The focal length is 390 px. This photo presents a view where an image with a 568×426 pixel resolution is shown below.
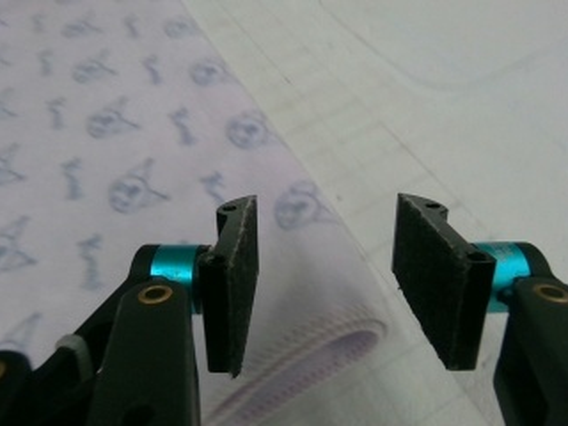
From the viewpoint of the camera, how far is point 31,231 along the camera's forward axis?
0.18 metres

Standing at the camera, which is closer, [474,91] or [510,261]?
[510,261]

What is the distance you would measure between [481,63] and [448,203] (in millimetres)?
92

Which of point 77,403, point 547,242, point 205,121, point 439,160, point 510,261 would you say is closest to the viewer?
point 77,403

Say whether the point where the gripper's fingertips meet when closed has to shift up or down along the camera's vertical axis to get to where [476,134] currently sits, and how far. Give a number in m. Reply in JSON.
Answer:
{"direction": "up", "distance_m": 0.042}

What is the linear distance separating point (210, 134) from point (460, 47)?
14.1cm

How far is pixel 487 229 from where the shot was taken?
147 millimetres

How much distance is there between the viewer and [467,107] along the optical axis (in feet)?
0.60

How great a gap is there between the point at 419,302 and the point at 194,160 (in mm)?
130

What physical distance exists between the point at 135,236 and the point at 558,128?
19.3cm

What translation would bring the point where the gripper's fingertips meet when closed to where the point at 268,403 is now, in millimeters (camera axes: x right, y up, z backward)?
(-14, -44, 11)

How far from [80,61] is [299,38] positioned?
0.14m

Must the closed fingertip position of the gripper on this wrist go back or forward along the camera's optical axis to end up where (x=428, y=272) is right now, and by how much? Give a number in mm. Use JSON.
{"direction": "back", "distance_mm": 28}

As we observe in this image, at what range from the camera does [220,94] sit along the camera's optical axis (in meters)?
0.21

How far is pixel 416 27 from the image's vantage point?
0.22 meters

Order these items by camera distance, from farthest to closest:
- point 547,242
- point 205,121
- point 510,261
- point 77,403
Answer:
point 205,121
point 547,242
point 510,261
point 77,403

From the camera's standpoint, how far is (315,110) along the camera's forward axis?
192 millimetres

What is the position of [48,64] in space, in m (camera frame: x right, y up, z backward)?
(-0.153, 0.097, -0.251)

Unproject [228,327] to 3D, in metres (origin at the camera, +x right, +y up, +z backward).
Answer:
(-0.011, -0.022, -0.075)

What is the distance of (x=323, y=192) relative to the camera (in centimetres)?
16.2

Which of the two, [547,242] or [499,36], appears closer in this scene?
[547,242]

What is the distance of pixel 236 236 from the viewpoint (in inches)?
3.24

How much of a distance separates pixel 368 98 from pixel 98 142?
142 millimetres

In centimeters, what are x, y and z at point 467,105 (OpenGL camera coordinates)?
(8.8, 5.1, -18.2)

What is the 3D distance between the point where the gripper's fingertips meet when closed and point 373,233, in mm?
48

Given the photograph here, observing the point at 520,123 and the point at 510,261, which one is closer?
the point at 510,261

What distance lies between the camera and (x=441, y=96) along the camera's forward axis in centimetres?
18.8
